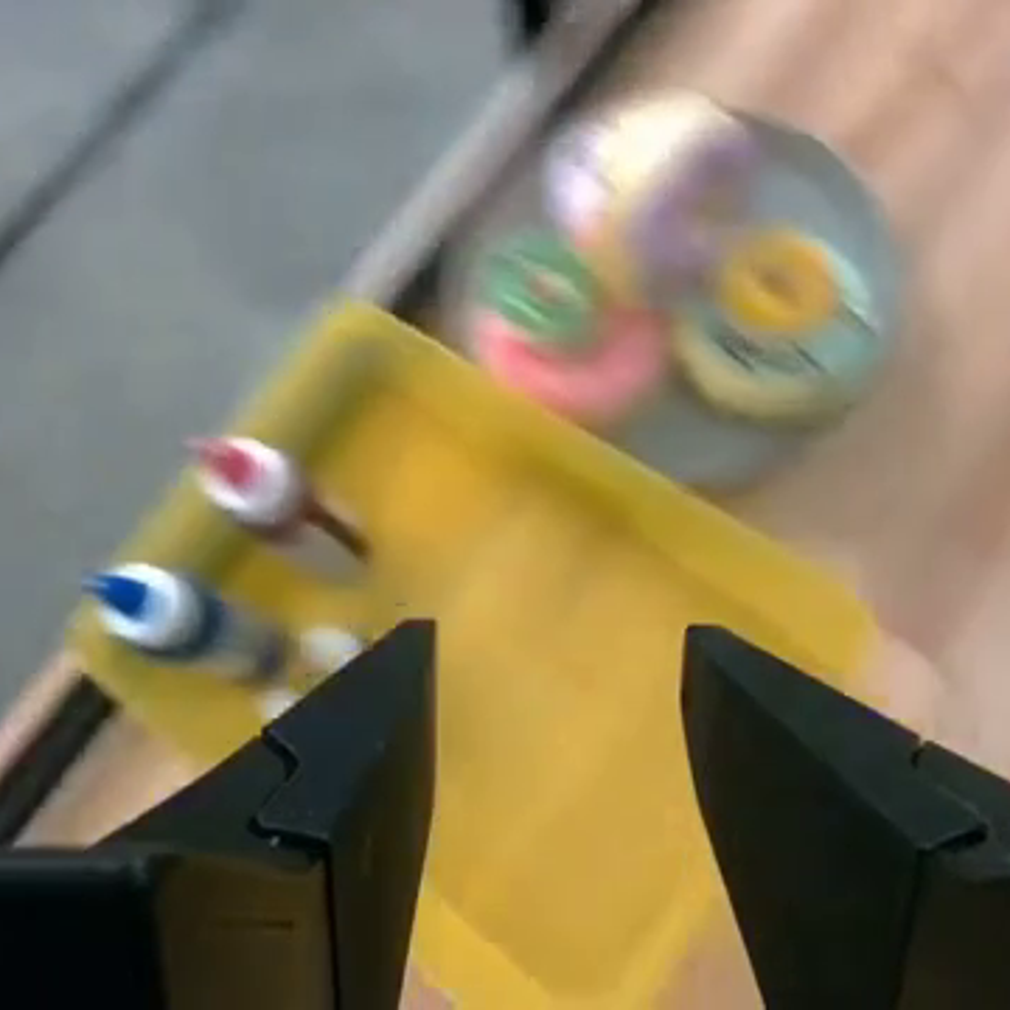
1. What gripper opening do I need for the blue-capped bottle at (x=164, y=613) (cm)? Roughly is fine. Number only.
3
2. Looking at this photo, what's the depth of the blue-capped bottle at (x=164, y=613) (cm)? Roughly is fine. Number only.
32
